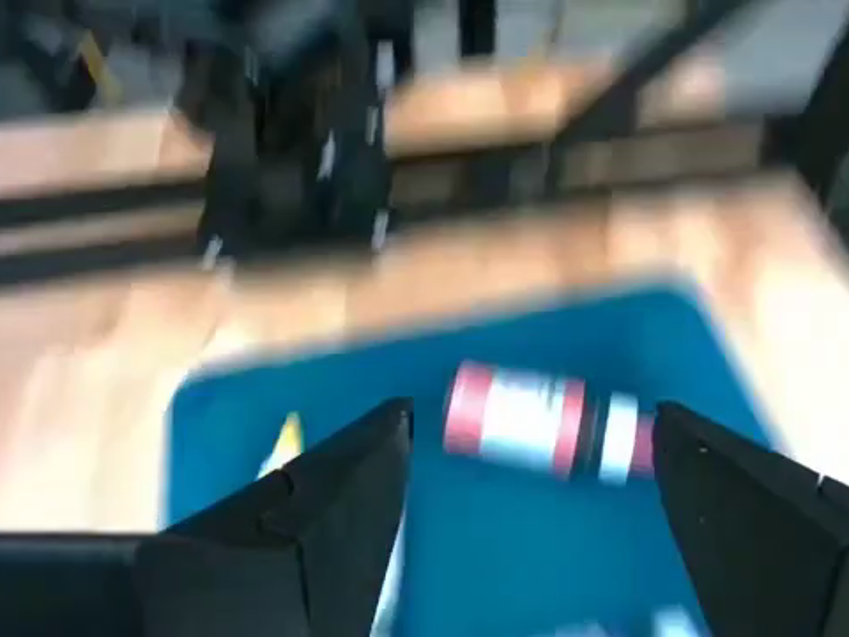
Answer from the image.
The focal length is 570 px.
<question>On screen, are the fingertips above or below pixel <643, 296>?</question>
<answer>below</answer>
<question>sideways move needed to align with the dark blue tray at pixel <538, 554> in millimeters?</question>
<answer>right 20 millimetres</answer>
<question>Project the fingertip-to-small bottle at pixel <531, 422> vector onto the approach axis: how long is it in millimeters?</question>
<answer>143 millimetres</answer>
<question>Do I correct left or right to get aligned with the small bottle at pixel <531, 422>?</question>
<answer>right</answer>
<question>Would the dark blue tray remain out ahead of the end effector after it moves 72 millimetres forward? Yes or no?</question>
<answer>yes</answer>
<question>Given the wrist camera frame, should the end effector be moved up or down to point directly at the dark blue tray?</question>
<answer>down</answer>
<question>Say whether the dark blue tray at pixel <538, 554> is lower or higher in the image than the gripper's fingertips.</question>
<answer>lower</answer>
